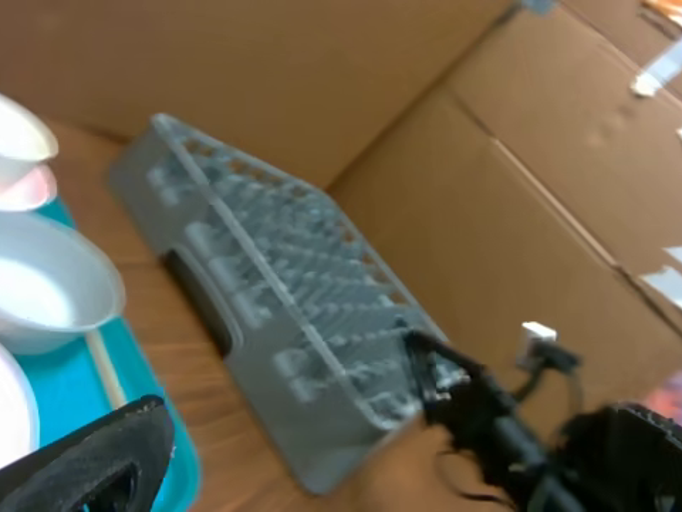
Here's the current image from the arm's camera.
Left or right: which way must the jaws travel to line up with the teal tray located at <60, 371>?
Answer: That's left.
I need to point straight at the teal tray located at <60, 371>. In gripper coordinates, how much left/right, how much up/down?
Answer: Go 248 mm to the left and 155 mm down.
